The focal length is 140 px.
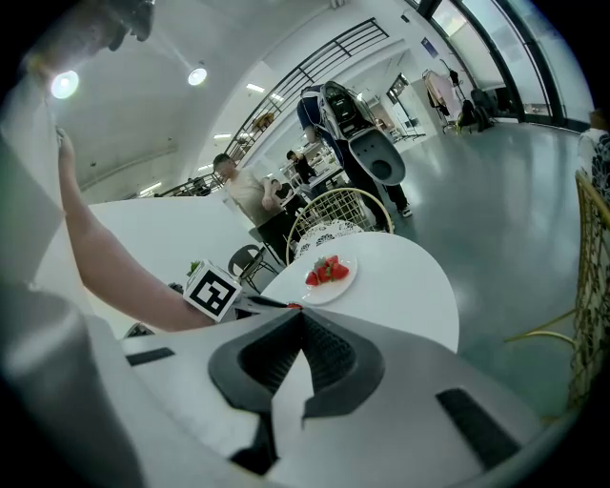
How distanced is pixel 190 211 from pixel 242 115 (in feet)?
12.28

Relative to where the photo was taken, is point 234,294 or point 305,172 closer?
point 234,294

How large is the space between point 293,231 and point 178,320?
69.5cm

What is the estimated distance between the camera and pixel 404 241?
0.26 meters

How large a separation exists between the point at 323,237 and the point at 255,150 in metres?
4.76

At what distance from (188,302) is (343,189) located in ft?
2.32

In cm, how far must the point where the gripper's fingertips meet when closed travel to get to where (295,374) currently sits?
17.2

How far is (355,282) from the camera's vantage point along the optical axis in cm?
26.5

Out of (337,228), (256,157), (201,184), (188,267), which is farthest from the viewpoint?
(201,184)

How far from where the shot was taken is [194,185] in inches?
187.26

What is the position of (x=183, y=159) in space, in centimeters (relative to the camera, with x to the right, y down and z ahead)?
(-494.5, -337.1, 437.1)

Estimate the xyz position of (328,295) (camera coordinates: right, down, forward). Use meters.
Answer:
(0.047, 0.107, 0.274)

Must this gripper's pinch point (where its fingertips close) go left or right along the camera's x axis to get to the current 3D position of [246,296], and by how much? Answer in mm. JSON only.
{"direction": "left", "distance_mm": 107}

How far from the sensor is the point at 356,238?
37.8cm

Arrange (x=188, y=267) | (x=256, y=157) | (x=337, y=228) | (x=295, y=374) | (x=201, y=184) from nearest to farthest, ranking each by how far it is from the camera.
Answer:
1. (x=295, y=374)
2. (x=337, y=228)
3. (x=188, y=267)
4. (x=256, y=157)
5. (x=201, y=184)

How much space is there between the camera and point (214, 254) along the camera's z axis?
2759 millimetres

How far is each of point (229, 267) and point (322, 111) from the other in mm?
2104

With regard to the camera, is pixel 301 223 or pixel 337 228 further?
pixel 301 223

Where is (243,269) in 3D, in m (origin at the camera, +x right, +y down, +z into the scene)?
(-0.926, 0.409, 2.067)

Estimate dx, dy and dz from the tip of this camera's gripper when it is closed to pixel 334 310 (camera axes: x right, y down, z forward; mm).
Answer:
(60, 71, 140)

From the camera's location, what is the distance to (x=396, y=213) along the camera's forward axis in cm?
144.8

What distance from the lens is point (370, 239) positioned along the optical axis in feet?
1.10

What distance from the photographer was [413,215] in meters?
1.24

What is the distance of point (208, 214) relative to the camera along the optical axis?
3.15 meters

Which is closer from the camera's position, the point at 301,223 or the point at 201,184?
the point at 301,223

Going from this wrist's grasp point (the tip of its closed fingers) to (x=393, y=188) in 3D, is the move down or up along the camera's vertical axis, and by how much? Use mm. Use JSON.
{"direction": "up", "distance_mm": 564}

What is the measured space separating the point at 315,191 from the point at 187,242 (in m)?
2.63
